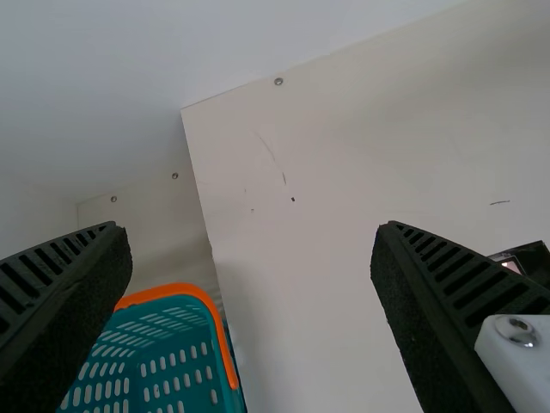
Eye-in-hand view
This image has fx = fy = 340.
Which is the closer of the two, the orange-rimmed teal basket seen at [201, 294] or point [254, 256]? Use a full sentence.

Between the orange-rimmed teal basket seen at [201, 294] and point [254, 256], the one more in the foreground is the orange-rimmed teal basket seen at [201, 294].

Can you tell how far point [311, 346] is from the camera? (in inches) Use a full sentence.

Point [311, 346] lies at roughly 15.4 in from the camera.

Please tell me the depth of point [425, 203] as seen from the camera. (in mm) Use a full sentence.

From the lens, point [425, 203] is about 428 mm away.

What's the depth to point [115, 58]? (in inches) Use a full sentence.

The distance from the camera to point [115, 58] is 17.5 in.

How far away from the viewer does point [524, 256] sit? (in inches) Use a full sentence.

The estimated depth of point [524, 256] from the camera is 15.1 in.

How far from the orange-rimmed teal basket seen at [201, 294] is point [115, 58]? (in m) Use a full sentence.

From point [115, 58] to the orange-rimmed teal basket seen at [201, 294] it is 0.330 m.

